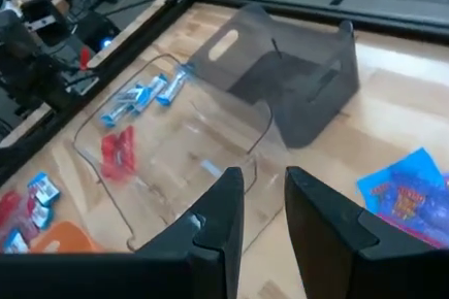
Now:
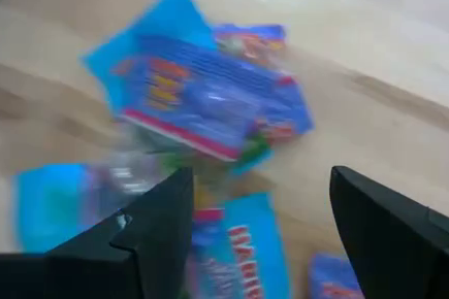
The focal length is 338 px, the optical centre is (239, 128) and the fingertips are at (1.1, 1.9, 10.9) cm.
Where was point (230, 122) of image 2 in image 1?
out of view
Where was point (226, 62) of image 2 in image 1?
out of view
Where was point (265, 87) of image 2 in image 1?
out of view
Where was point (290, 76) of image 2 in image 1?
out of view
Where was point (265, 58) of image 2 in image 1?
out of view
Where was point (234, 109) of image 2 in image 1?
out of view
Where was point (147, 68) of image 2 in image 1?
[395, 192]
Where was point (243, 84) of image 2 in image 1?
out of view
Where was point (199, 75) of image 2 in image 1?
[430, 199]
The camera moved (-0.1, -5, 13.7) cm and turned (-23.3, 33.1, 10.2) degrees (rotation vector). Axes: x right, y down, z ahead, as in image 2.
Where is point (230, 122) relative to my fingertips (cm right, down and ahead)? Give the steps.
In image 1: out of view, so can't triangulate
Depth by eye ~ 16.6 cm
Right of the camera = (x - centre x) * depth / focal length = (230 - 239) * 16.6 / 338 = -0.4 cm
Down from the camera = (y - centre y) * depth / focal length = (122 - 128) * 16.6 / 338 = -0.3 cm
From the fingertips = (right, down, depth) - fingertips = (-0.4, -0.3, 16.6) - (1.1, 1.9, 10.9) = (-1.5, -2.2, 5.7) cm
Between the fingers? no
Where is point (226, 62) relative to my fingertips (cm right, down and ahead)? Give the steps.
In image 1: out of view, so can't triangulate
Depth by eye ~ 16.6 cm
Right of the camera = (x - centre x) * depth / focal length = (226 - 239) * 16.6 / 338 = -0.6 cm
Down from the camera = (y - centre y) * depth / focal length = (62 - 128) * 16.6 / 338 = -3.2 cm
From the fingertips = (right, down, depth) - fingertips = (-0.6, -3.2, 16.6) - (1.1, 1.9, 10.9) = (-1.7, -5.1, 5.7) cm
Between the fingers? no
